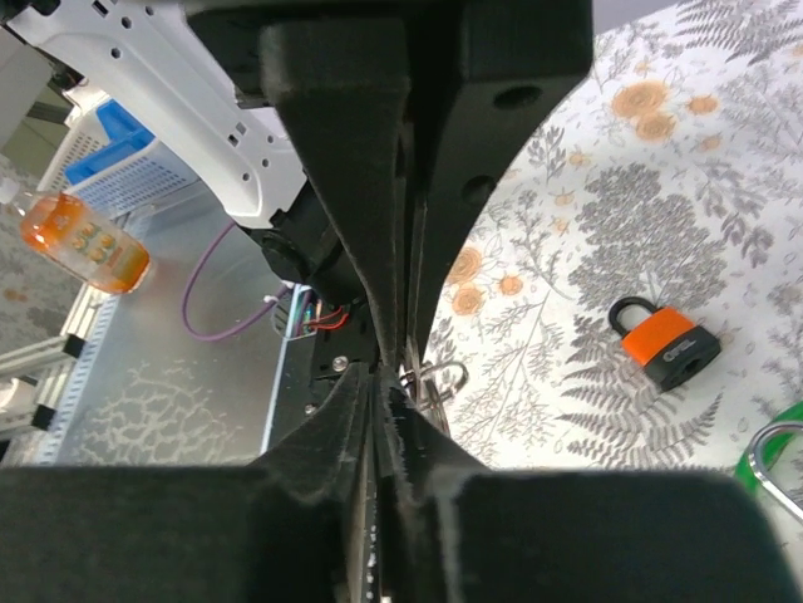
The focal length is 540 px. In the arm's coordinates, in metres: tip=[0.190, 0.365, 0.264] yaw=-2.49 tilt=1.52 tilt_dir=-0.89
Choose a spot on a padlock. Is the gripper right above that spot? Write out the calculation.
Padlock: at (669, 344)
Going straight down, the gripper lands at: (580, 557)
Error right in the picture: about 0.086 m
Error up in the picture: about 0.112 m
Picture right, in the arm's axes = (cos(yaw), sin(yaw)) = (cos(-2.49), sin(-2.49)) = (-0.795, -0.606)
Picture up, in the arm's axes = (-sin(yaw), cos(yaw)) = (0.606, -0.795)
Move = error right * picture right + error up * picture up = 0.086 * (-0.795, -0.606) + 0.112 * (0.606, -0.795) = (0.000, -0.141) m
Goal = tip + move = (0.190, 0.365) + (0.000, -0.141) = (0.190, 0.224) m
Length of the move = sqrt(0.000^2 + (-0.141)^2) = 0.141 m
Lined up (within 0.02 m)? 0.141 >= 0.02, so no
